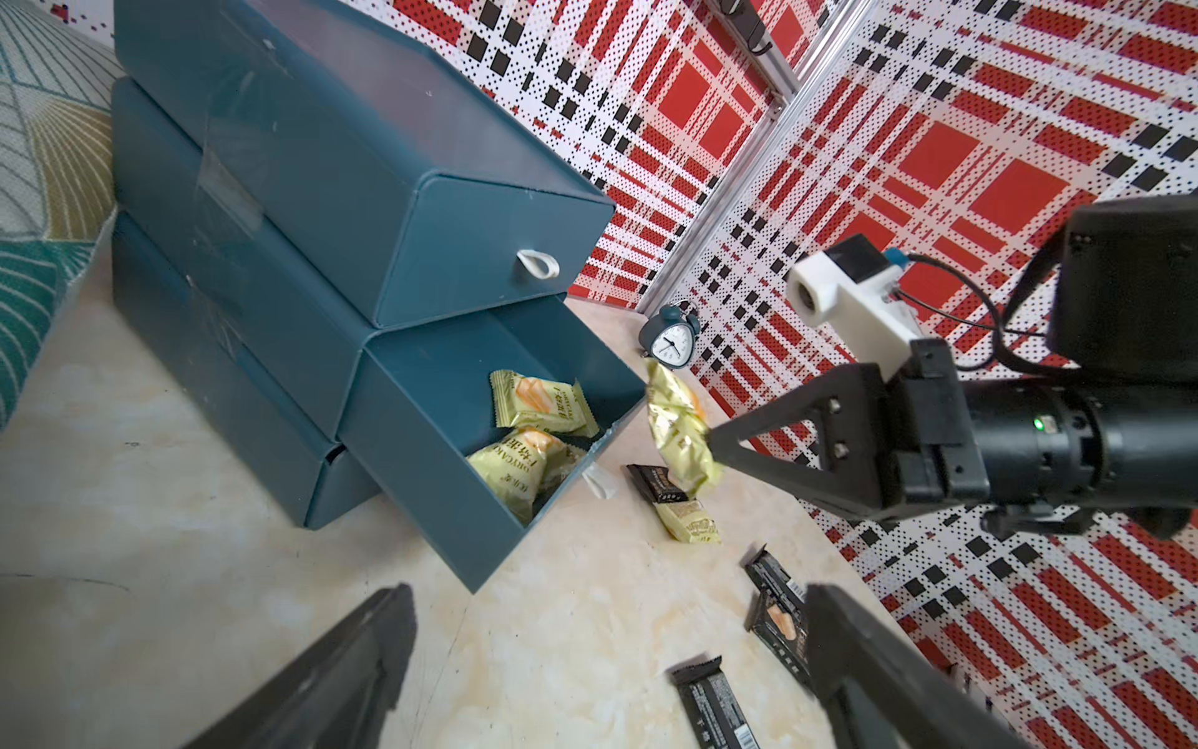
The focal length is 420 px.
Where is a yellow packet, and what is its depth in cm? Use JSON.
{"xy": [543, 404], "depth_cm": 31.8}
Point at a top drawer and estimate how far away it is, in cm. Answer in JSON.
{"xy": [393, 170], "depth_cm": 15.7}
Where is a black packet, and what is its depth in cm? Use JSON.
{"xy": [713, 711], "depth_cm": 31.0}
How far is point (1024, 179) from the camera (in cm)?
55.5
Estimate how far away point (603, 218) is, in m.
0.315
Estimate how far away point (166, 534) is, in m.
0.221
